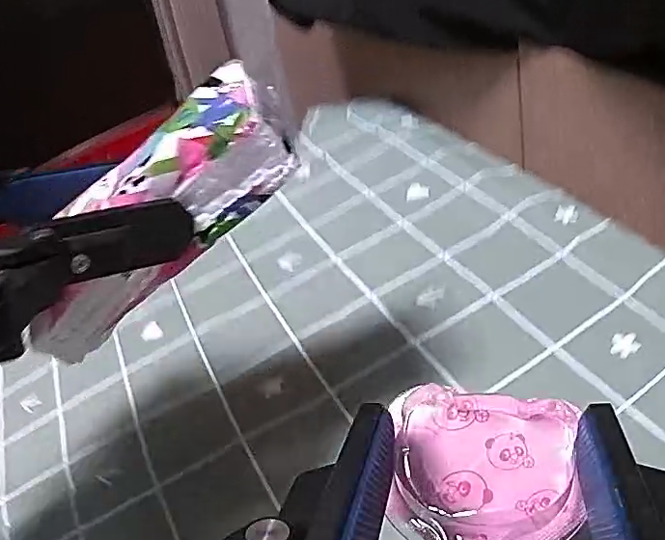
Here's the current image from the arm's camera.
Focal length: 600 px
Verify: the spot at column 245, row 376 has smaller depth from the camera than the spot at column 0, row 18. Reply YES or NO.
YES
Verify: the spot at column 380, row 295 has smaller depth from the camera than the spot at column 311, row 227. Reply YES or NO.
YES
Verify: the spot at column 154, row 506 has smaller depth from the camera than the spot at column 663, row 431. Reply YES or NO.
NO
The spot at column 399, row 351 is how far from the camera?
The estimated depth of the spot at column 399, row 351 from the camera is 29.3 centimeters.
Report the point-to-point distance between the spot at column 0, row 18 and the spot at column 245, row 376.
Straight-line distance, the spot at column 0, row 18 to the spot at column 245, row 376: 199.1 centimeters.
